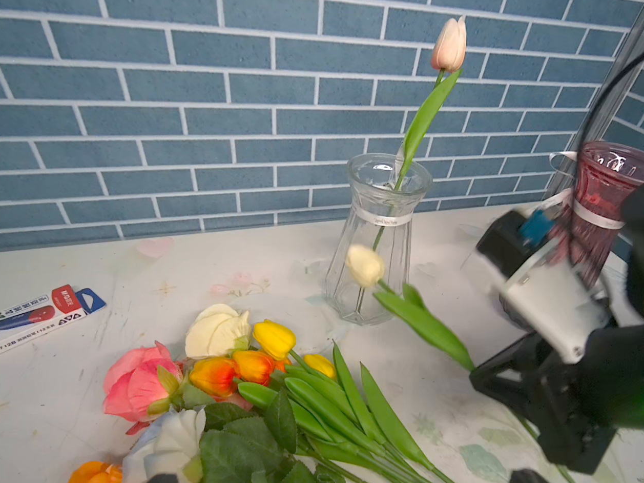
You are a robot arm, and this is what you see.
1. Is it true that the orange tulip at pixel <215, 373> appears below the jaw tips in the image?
no
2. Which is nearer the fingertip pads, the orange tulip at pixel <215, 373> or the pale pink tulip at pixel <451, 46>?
orange tulip
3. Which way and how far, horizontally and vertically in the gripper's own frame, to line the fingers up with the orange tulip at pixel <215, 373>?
left: 4.5 inches, down: 4.8 inches
